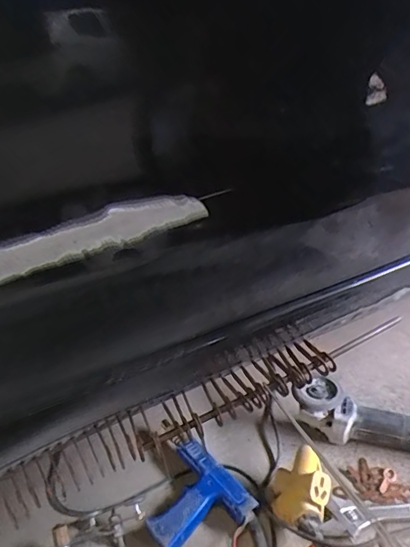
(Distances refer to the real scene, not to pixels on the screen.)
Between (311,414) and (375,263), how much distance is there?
374 millimetres

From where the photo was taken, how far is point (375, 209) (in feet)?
1.50

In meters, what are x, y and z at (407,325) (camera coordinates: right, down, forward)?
(0.471, 0.123, 1.081)

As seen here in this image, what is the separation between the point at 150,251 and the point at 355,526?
0.56 m

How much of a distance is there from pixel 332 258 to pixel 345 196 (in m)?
0.07

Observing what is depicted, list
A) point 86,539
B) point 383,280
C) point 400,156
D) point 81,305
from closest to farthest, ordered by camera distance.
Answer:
1. point 81,305
2. point 400,156
3. point 383,280
4. point 86,539

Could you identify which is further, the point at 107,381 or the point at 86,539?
the point at 86,539

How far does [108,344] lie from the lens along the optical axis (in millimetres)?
382

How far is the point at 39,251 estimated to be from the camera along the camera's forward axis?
0.31 meters

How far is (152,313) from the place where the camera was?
386 millimetres

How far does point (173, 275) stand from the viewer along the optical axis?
0.37 meters

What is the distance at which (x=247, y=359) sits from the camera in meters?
0.51

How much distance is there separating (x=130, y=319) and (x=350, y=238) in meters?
0.23

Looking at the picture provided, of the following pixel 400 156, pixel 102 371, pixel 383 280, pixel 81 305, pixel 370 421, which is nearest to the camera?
pixel 81 305

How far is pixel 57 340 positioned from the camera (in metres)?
0.35

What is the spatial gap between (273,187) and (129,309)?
0.16 metres

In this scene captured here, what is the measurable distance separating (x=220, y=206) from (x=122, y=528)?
552 mm

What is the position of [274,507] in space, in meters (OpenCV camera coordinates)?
(0.104, 0.351, 0.681)

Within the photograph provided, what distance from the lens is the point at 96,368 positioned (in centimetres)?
39.2

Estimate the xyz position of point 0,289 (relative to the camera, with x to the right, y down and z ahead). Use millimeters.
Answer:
(-138, 11, 310)

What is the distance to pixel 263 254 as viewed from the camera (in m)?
0.42

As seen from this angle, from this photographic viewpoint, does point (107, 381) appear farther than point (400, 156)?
No
